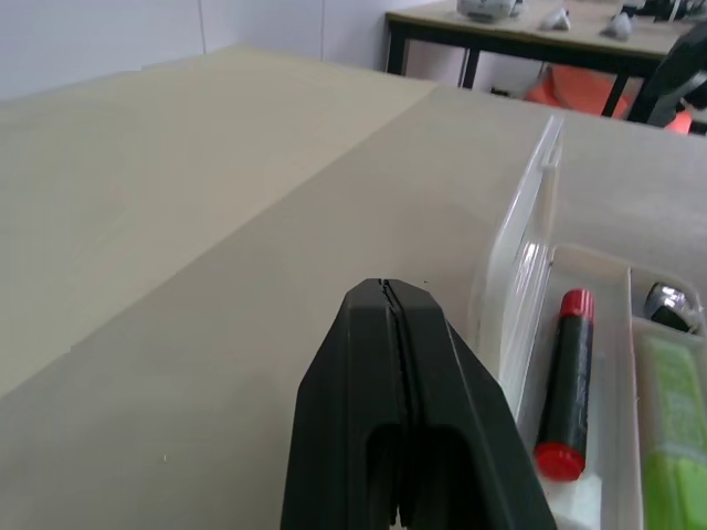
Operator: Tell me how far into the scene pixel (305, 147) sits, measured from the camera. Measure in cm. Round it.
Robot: Looking through the camera, pixel (305, 147) is about 43 centimetres away.
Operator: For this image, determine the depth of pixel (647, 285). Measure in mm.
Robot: The camera is separated from pixel (647, 285) by 268 millimetres.
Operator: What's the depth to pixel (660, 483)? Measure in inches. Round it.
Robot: The distance between the lens and pixel (660, 483) is 6 inches.
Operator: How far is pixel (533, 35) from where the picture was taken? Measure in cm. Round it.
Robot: Pixel (533, 35) sits 97 centimetres from the camera.
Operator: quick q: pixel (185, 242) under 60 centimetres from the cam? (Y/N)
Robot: Y
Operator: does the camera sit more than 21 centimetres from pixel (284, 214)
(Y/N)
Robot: Y
